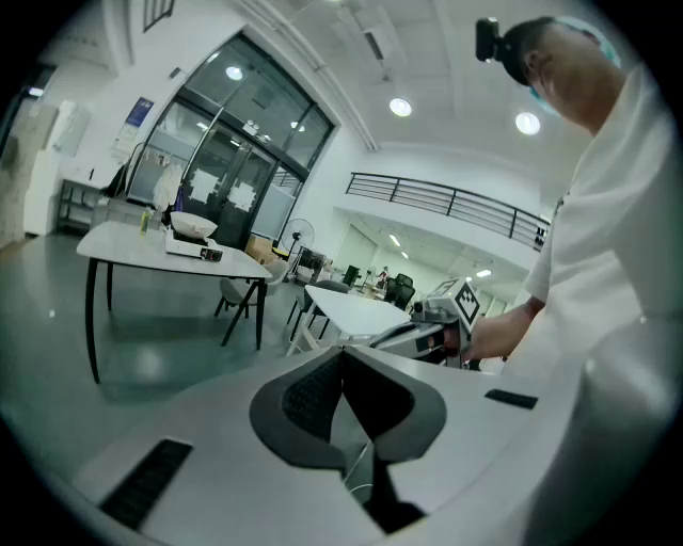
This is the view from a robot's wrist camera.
Q: What's the z-distance of the point at (x=324, y=238) from the camera?
A: About 4.92 metres from the camera.
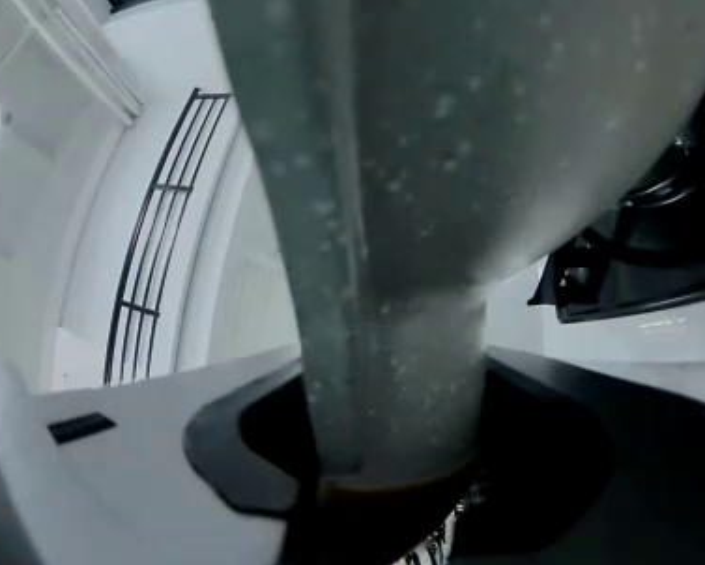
Q: What's the z-distance of the point at (x=186, y=176) from the camera?
A: About 2.84 metres from the camera.
